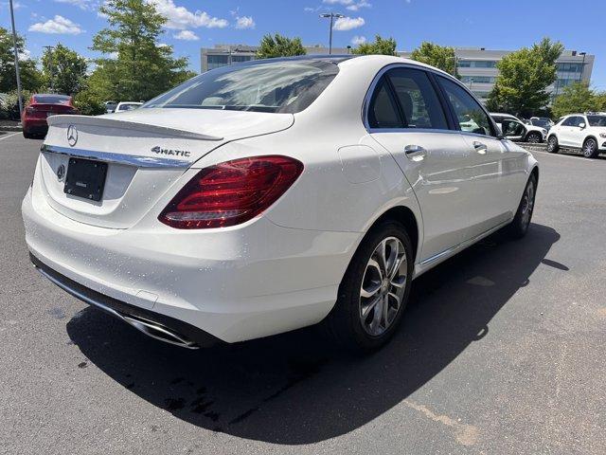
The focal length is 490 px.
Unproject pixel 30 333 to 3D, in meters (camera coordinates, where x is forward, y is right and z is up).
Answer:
(2.96, -1.63, -0.63)

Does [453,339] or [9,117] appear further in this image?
[9,117]

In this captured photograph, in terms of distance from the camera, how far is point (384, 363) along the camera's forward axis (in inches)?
109

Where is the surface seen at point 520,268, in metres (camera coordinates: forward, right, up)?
(4.57, 2.01, -0.38)

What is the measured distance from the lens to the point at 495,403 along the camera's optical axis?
8.03 feet

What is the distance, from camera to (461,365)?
2797 millimetres

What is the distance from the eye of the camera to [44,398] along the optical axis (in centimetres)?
235

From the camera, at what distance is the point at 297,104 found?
2.47 metres

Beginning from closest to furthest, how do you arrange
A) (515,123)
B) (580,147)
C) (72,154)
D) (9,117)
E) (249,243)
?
(249,243) < (72,154) < (515,123) < (580,147) < (9,117)

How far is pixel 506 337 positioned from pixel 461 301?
587 millimetres

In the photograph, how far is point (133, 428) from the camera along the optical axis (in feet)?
7.09

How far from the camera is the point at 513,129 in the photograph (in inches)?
193

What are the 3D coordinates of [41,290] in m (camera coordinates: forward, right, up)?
(3.62, -1.92, -0.46)

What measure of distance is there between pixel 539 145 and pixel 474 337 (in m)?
25.5

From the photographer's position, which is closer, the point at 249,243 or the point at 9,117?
the point at 249,243

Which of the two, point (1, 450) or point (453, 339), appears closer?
point (1, 450)

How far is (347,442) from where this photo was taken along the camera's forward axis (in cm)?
213

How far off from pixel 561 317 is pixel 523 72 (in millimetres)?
55060

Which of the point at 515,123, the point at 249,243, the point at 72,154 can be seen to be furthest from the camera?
the point at 515,123

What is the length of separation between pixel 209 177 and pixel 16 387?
4.86 feet

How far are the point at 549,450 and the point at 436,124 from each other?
2.15 meters

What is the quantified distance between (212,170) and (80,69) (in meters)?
88.8

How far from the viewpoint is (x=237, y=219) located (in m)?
1.98
